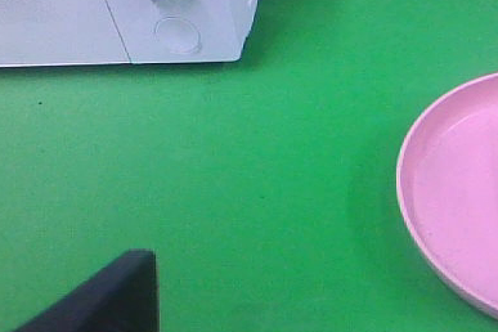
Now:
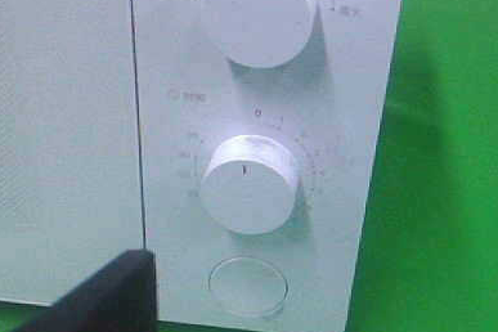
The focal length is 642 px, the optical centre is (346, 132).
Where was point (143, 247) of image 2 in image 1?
[113, 19]
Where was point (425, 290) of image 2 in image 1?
[305, 32]
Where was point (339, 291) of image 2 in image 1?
[228, 30]
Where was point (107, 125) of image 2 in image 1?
out of view
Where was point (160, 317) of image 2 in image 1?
[137, 61]
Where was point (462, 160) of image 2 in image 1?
out of view
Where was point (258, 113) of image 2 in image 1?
out of view
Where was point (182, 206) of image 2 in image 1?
out of view
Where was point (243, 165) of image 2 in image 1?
out of view
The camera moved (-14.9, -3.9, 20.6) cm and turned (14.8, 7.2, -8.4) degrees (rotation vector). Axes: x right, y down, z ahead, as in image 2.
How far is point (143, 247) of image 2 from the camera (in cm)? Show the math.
In image 1: (113, 19)
Lens distortion: small
Corrected for the turn = (113, 19) rotated by (-14.8, -7.2, 8.4) degrees = (30, 144)
Shift in x = 30 − 143 = -113 px
Pixels from centre = 30 − 346 = -316 px
Depth = (focal length × move right − pixels from centre × move ahead) / shift = (642 × (-14.9) − (-316) × 20.6) / (-113) = (-9565.8 − (-6509.6)) / (-113) = -3056.2 / (-113) = 27.0 cm
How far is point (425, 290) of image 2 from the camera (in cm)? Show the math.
In image 1: (305, 32)
Lens distortion: small
Corrected for the turn = (305, 32) rotated by (-14.8, -7.2, 8.4) degrees = (226, 187)
Shift in x = 226 − 425 = -199 px
Pixels from centre = 226 − 346 = -120 px
Depth = (focal length × move right − pixels from centre × move ahead) / shift = (642 × (-14.9) − (-120) × 20.6) / (-199) = (-9565.8 − (-2472)) / (-199) = -7093.8 / (-199) = 35.6 cm
